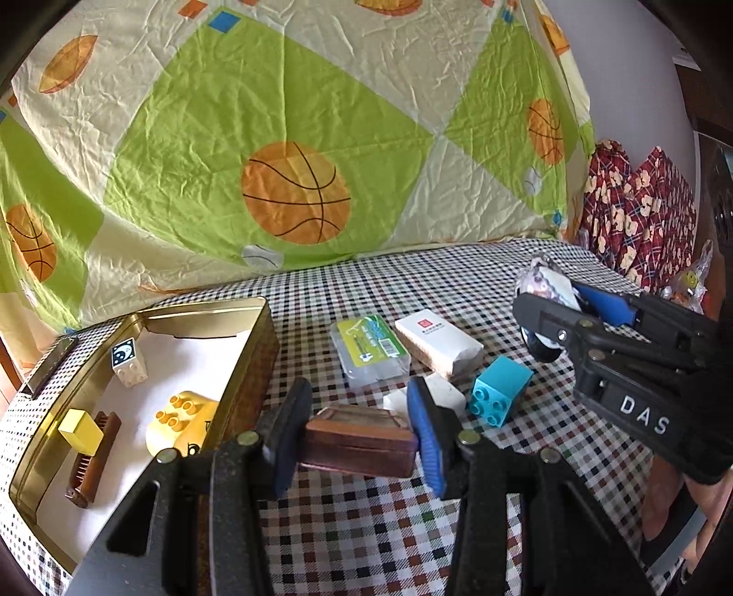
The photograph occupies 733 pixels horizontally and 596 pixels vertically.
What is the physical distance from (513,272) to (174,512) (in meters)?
0.472

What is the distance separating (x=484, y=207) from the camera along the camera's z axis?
0.468 m

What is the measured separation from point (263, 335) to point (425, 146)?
1.235 ft

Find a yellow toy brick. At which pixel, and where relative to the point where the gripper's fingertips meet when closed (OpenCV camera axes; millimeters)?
(183, 422), offset (-109, 33, 10)

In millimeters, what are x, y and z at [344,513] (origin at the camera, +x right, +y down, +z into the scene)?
(-8, 116, 133)

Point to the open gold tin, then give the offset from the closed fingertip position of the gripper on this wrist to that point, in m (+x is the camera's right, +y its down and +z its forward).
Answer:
[261, 349], offset (-0.082, -0.005, 0.097)

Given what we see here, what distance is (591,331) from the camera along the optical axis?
3.33 inches

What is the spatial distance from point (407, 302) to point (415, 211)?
0.184 metres

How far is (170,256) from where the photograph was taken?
0.364m

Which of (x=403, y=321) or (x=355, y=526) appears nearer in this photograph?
(x=355, y=526)

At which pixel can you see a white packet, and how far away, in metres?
(438,344), 0.226 metres

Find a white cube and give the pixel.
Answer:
(128,365)

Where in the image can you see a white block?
[440,394]

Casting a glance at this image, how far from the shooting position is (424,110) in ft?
1.162

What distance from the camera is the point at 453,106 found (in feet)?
1.180

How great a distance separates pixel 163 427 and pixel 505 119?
0.655m

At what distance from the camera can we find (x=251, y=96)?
0.275 meters

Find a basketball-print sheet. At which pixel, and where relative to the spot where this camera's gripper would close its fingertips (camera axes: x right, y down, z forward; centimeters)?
[293, 193], offset (-9.1, -20.5, 23.4)

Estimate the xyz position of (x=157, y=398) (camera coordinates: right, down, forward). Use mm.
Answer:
(-190, 80, 206)

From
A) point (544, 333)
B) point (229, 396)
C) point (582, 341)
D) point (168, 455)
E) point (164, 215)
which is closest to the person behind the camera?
point (168, 455)

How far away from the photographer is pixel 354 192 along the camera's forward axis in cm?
39.1

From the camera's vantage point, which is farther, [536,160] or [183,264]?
[536,160]

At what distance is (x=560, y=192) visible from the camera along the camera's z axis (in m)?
0.485
